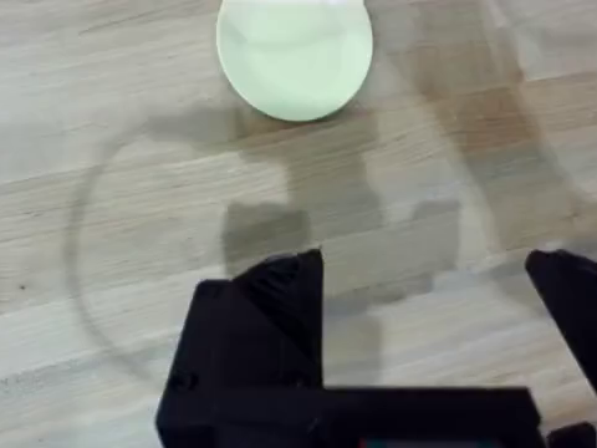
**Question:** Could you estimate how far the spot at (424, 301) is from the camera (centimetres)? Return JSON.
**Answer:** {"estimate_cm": 38.0}

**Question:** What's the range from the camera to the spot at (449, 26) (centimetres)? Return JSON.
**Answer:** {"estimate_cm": 35.2}

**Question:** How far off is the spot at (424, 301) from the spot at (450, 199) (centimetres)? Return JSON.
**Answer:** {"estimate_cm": 8.9}

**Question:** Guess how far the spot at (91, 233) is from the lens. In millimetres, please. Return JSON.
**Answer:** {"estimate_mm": 346}

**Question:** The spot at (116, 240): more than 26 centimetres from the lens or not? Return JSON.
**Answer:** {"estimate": true}

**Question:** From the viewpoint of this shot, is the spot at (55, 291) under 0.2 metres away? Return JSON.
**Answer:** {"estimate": false}

